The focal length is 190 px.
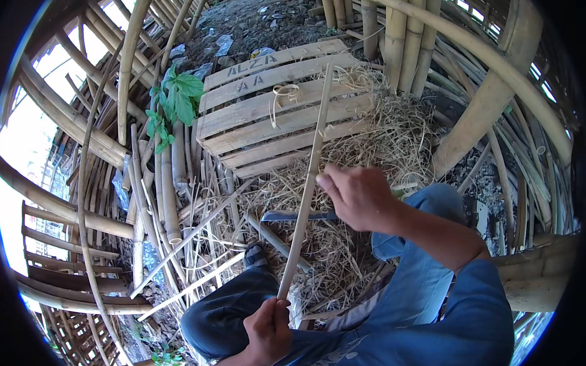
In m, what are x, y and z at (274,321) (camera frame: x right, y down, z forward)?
(-0.027, 0.209, 0.234)

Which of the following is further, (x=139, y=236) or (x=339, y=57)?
(x=139, y=236)

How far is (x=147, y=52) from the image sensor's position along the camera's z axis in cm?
122.3

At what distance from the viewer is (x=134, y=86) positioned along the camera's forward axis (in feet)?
3.96

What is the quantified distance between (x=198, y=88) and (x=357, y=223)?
3.385 feet

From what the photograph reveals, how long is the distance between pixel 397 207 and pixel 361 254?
54.2 centimetres

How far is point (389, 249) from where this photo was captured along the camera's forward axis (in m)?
0.52

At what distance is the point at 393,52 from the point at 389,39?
63mm

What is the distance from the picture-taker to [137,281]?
32.62 inches

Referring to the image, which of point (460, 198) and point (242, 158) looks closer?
point (460, 198)

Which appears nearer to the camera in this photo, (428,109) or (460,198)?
(460,198)

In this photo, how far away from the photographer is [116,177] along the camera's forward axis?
34.62 inches

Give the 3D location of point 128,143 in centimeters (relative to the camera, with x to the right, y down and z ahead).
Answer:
(-133.1, -30.2, 110.1)

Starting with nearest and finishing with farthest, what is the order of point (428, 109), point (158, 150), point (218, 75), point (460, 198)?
point (460, 198) → point (218, 75) → point (428, 109) → point (158, 150)

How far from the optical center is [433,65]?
0.90 metres

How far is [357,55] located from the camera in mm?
1081

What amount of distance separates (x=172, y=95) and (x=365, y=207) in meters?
1.18

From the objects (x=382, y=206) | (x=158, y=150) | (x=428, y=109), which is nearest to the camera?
(x=382, y=206)

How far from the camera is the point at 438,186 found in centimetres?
30.3

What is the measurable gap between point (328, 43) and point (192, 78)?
714 millimetres

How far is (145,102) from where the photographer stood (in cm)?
137.4

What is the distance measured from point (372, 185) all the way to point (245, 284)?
467mm

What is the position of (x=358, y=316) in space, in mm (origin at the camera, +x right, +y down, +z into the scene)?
(188, 389, 433)
